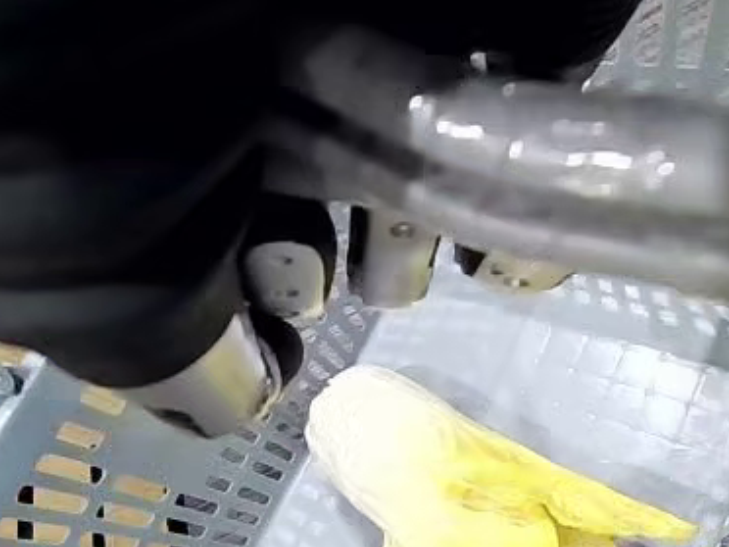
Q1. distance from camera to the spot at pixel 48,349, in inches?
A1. I'd say 2.6in.

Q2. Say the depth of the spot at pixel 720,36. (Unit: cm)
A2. The depth is 22.2cm.

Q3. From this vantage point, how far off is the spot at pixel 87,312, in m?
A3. Looks like 0.060m.

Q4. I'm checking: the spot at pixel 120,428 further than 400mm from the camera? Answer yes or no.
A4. No

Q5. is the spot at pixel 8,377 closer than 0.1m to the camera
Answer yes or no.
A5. No

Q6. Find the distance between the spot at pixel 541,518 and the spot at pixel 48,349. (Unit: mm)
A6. I get 256mm.

